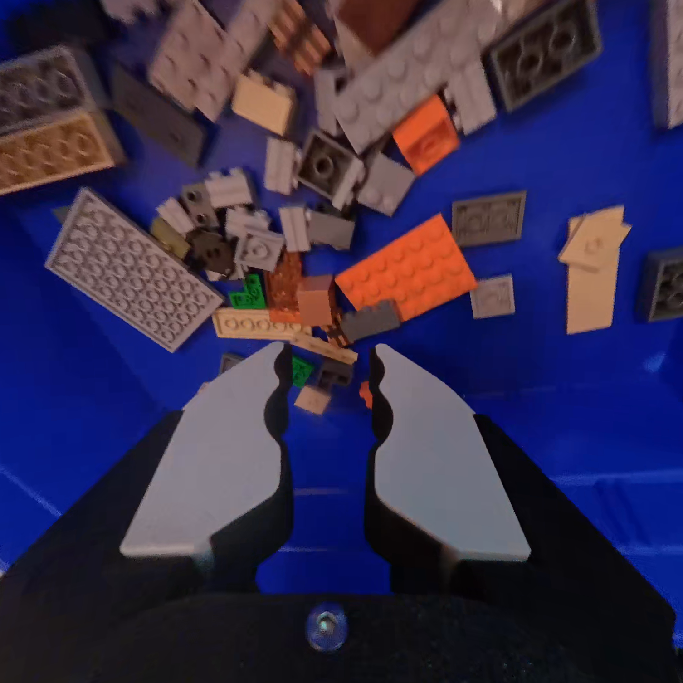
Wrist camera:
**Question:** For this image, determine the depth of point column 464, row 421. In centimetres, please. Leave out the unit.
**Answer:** 9.1

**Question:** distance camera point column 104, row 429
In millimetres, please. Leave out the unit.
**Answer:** 183

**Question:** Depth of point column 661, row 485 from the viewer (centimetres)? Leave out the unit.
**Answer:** 13.3

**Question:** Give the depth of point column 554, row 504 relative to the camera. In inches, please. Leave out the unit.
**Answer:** 2.7

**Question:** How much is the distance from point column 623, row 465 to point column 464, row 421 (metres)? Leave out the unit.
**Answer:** 0.097

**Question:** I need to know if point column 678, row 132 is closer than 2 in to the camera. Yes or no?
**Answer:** No.

